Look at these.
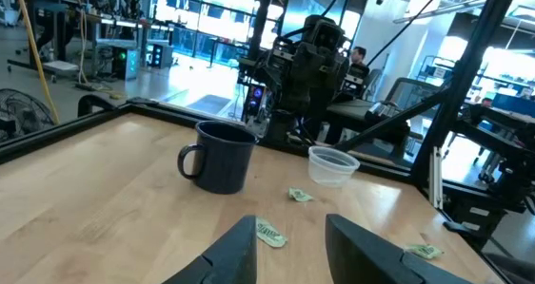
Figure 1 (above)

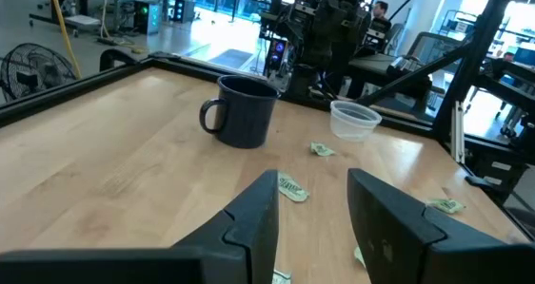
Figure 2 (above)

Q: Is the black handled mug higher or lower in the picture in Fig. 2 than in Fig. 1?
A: higher
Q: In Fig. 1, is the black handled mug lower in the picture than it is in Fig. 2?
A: yes
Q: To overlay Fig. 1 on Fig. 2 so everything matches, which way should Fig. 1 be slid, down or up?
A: up
